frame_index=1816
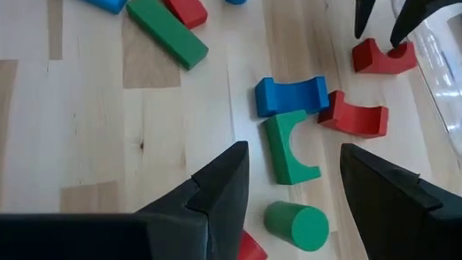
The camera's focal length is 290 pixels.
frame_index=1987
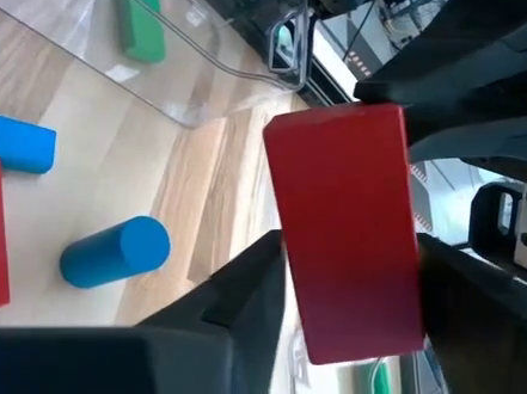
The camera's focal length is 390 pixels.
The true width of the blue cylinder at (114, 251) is 2.7 centimetres.
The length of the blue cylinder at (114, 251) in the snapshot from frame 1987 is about 6.6 centimetres.
